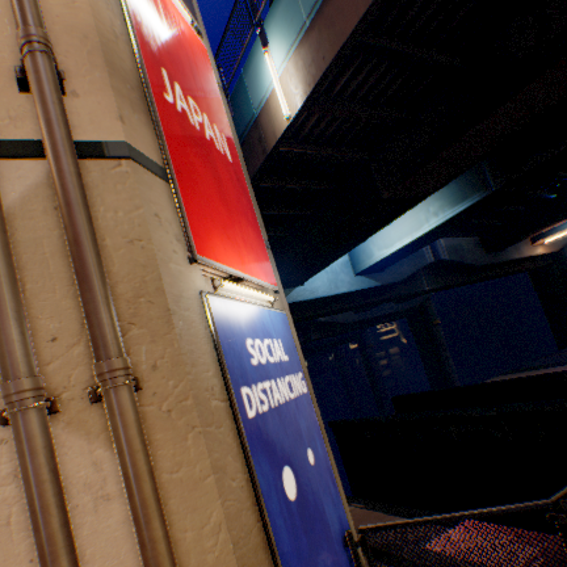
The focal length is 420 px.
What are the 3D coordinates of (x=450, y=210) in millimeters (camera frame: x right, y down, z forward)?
(6700, -2824, 17338)

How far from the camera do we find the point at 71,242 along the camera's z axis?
2.93 metres

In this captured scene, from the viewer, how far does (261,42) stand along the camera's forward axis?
1102 cm

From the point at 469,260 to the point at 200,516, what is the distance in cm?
2783

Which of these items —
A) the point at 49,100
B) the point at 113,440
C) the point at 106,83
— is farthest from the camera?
the point at 106,83

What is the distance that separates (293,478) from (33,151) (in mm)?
3915

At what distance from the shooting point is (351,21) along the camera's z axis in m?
8.40

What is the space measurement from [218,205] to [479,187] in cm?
1380

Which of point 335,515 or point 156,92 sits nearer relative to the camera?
point 156,92

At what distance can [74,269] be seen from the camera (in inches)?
115

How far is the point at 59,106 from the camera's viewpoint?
10.5ft

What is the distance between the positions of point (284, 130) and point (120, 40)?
672cm

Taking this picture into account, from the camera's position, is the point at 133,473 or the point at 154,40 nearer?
the point at 133,473

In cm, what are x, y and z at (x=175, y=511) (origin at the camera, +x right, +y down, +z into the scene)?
(-79, 167, 291)

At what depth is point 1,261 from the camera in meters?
2.66

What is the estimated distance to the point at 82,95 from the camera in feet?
12.2

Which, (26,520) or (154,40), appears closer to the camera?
(26,520)

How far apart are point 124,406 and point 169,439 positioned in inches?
22.6

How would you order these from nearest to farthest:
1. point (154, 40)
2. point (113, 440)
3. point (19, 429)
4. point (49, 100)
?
point (19, 429)
point (113, 440)
point (49, 100)
point (154, 40)

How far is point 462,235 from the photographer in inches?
1106

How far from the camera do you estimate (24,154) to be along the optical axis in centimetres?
333

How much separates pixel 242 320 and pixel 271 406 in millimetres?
1003

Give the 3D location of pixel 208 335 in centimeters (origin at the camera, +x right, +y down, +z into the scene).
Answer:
(-71, 50, 389)
